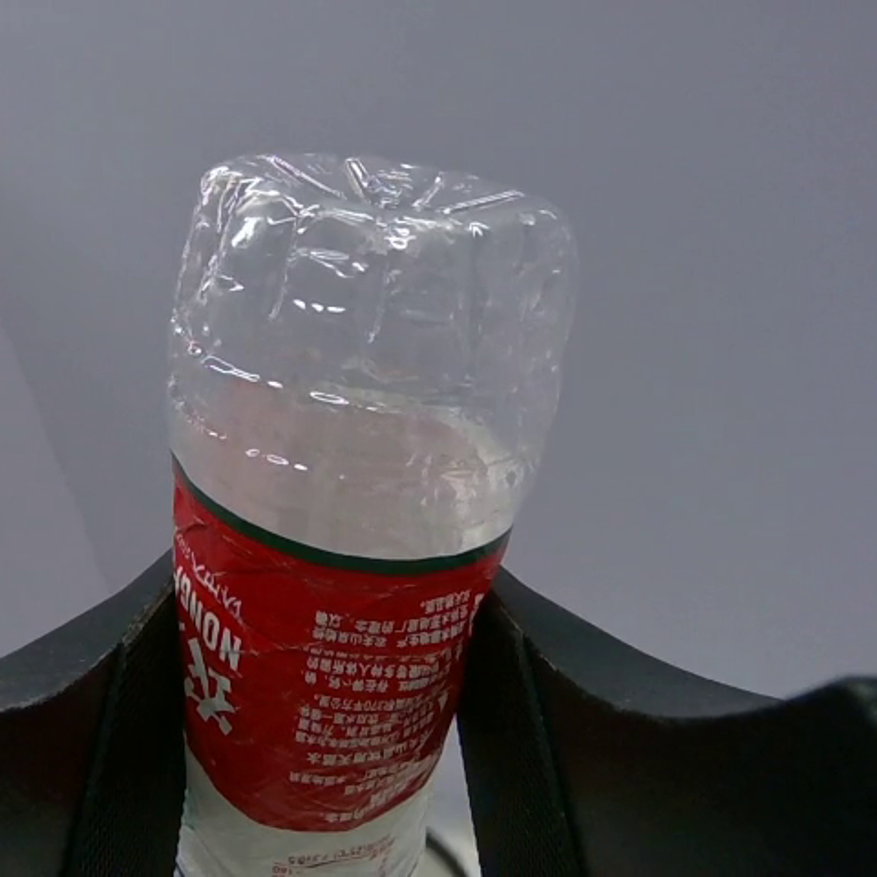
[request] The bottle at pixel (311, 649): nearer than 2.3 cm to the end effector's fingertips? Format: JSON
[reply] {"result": false}
